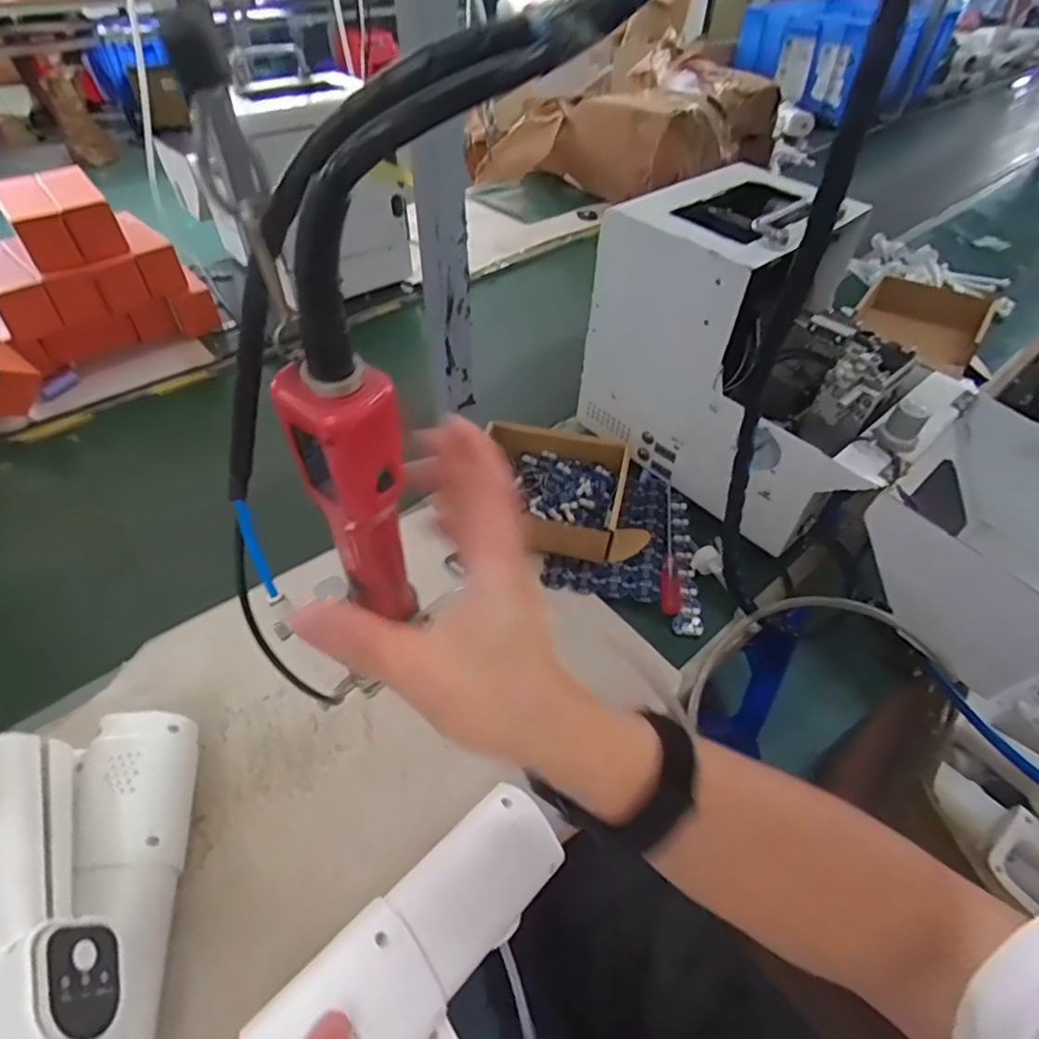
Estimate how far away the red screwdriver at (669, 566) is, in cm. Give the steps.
Edge pixels: (670, 486), (669, 616)
Real span across the view ≈ 13.8 cm
Span in the image = sqrt((670 - 669)^2 + (616 - 486)^2) = 130 px
Focal length ≈ 600 px
Distance from the camera = focal length * real span / span in the image = 600 * 13.8 / 130 = 63.7 cm
